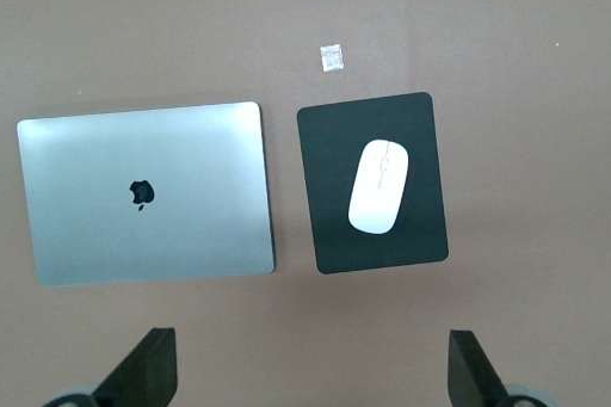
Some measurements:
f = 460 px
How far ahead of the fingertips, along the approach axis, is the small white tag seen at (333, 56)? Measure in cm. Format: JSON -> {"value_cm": 40.7}
